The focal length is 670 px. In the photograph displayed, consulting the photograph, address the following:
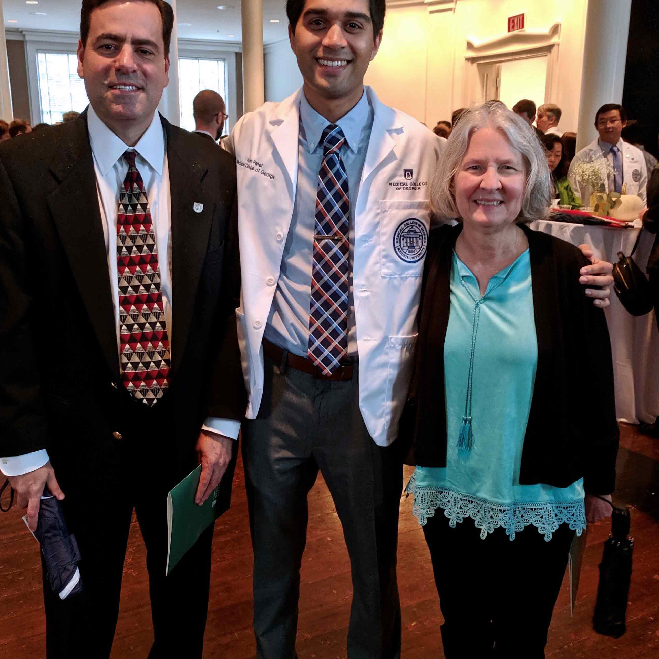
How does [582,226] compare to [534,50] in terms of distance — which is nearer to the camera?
[582,226]

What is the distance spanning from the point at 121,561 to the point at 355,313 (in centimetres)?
77

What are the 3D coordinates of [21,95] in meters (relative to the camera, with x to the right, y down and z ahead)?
(-8.21, -6.23, 17.41)

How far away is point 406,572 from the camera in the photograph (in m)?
2.41

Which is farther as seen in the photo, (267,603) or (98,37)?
(267,603)

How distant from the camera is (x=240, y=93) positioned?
20.4m

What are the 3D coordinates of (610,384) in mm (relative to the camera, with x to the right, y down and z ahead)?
(588, 116, 1420)

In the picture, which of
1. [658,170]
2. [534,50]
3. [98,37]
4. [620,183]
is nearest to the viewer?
[98,37]

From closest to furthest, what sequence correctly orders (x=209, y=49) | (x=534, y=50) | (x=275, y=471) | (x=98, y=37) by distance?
(x=98, y=37) → (x=275, y=471) → (x=534, y=50) → (x=209, y=49)

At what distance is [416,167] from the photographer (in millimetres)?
1559

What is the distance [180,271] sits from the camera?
1.38m

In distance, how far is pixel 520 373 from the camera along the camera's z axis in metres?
1.40

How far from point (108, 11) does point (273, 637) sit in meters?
1.49

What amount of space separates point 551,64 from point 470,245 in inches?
360

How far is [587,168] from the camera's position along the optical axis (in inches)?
153

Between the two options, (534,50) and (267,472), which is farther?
(534,50)

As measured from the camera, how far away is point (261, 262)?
4.95ft

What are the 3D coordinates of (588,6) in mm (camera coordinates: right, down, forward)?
(2388, -2979, 6184)

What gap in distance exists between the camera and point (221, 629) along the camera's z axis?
2129 millimetres

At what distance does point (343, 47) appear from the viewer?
1.45 m

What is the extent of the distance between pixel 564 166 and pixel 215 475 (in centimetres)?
469

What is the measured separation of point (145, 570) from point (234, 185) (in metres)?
1.57

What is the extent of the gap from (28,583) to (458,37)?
10758mm
